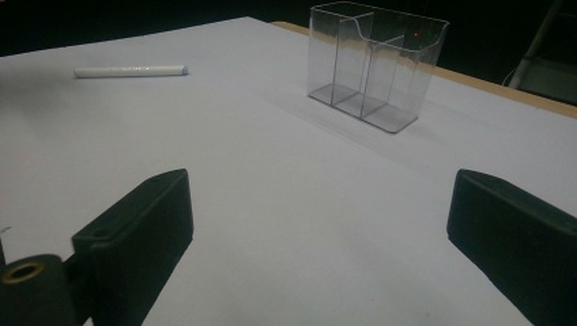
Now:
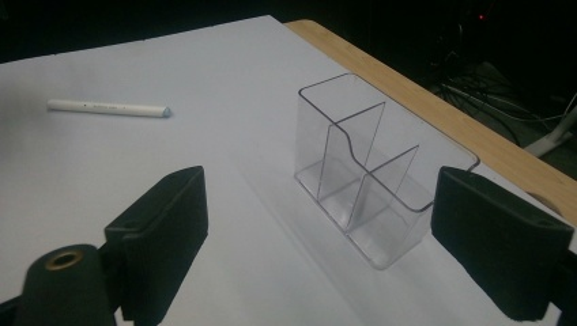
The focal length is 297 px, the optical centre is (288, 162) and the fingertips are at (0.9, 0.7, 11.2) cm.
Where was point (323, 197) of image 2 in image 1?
[337, 102]
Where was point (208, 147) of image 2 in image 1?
[229, 88]
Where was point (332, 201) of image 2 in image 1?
[345, 105]
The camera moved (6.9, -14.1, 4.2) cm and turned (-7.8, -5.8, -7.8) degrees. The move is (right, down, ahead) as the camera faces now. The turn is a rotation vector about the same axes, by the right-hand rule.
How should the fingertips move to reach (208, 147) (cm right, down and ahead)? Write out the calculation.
Same point in image 1: (229, 88)
Lens distortion: small
Corrected for the turn = (229, 88) rotated by (7.8, 5.8, 7.8) degrees = (271, 39)
Parallax in y = 39 - 147 = -108 px
Pixels from centre = 39 - 162 = -123 px
Depth = (focal length · move down - pixels from centre · move ahead) / parallax = (297 · (-14.1) - (-123) · 4.2) / (-108) = (-4187.7 - (-516.6)) / (-108) = -3671.1 / (-108) = 34.0 cm
Right of the camera = (x - centre x) · depth / focal length = (208 - 288) · 34.0 / 297 = -9.2 cm
Down from the camera = (y - centre y) · depth / focal length = (147 - 162) · 34.0 / 297 = -1.7 cm
Offset = (right, down, depth) - fingertips = (-9.2, -1.7, 34.0) - (0.9, 0.7, 11.2) = (-10.1, -2.4, 22.8) cm
Would closing now pinch that exact spot? no
